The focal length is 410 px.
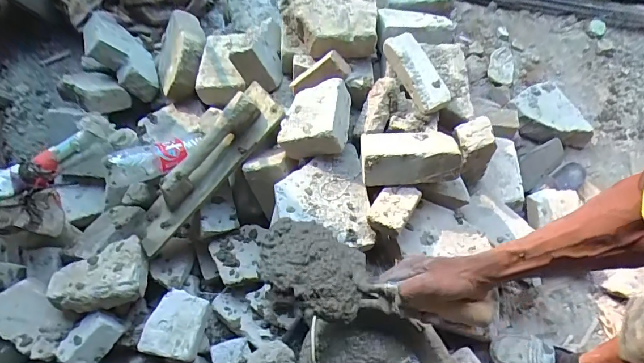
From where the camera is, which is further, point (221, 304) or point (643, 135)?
point (643, 135)

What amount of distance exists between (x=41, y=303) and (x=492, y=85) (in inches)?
56.43

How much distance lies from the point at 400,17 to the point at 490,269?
2.367 feet

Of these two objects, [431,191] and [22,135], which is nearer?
[431,191]

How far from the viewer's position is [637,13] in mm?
1528

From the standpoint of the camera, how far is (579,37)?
1.492m

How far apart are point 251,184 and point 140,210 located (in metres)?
0.427

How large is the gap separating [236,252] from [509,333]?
27.57 inches

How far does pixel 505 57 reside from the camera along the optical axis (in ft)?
4.754

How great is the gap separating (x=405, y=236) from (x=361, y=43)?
44.4 centimetres

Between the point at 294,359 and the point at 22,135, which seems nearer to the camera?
the point at 294,359

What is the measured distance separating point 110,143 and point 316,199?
1.746ft

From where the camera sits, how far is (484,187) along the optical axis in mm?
1053

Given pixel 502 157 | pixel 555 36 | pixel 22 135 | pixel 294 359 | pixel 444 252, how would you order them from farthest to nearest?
pixel 555 36
pixel 22 135
pixel 502 157
pixel 294 359
pixel 444 252

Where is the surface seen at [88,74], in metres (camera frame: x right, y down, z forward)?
(-0.770, -0.355, 1.368)

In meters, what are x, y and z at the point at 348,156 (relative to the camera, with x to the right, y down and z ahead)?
(0.058, -0.056, 0.918)

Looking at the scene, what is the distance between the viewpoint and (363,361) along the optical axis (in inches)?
33.82

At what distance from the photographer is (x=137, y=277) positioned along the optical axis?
96.6 centimetres

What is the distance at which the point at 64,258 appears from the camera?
42.16 inches

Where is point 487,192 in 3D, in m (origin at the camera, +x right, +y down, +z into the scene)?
(0.422, 0.028, 1.054)

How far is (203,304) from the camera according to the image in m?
0.959

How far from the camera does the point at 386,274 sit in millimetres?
515

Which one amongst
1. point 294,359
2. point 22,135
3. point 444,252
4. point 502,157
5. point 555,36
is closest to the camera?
point 444,252
